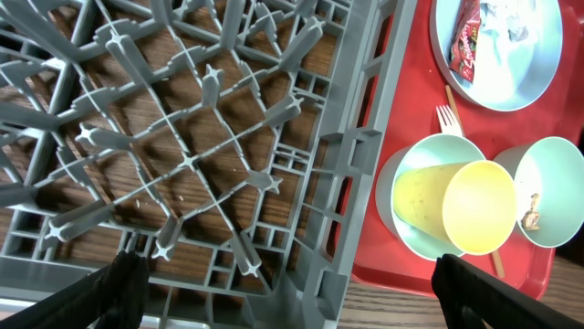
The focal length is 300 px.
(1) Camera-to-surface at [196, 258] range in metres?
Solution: 0.255
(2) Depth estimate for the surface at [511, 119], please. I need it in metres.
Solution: 0.358
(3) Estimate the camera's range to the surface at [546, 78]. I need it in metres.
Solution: 0.346
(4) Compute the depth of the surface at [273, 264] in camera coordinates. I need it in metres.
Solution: 0.272
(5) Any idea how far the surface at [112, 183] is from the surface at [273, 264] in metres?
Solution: 0.153
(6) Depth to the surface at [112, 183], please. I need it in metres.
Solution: 0.237
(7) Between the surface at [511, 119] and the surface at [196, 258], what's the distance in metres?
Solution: 0.390
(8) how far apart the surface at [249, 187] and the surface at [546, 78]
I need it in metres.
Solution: 0.369
